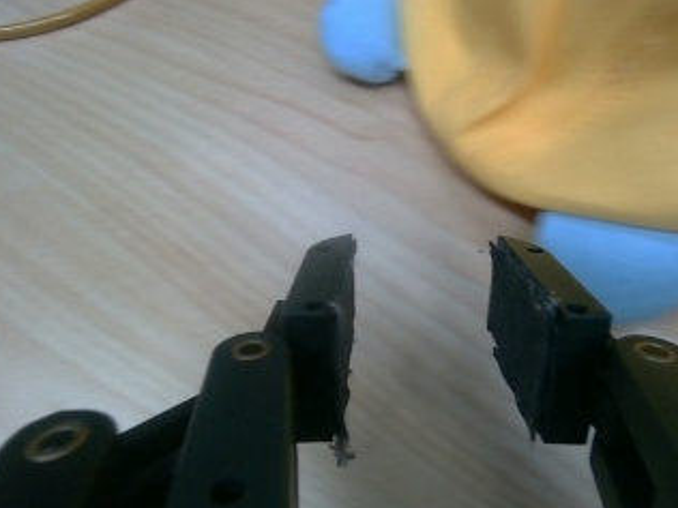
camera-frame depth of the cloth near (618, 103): 12.5 centimeters.
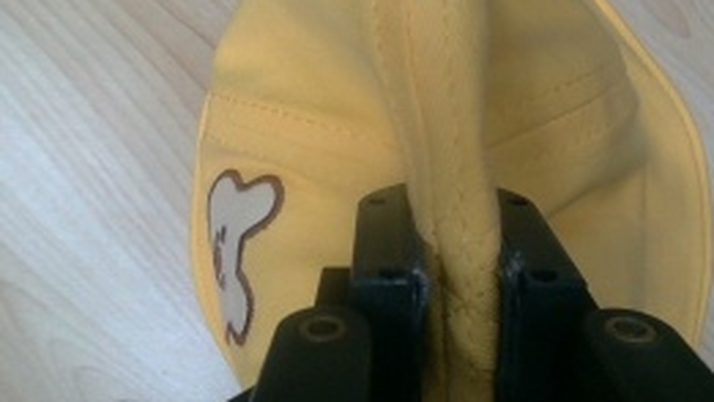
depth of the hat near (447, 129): 8.7 centimeters.
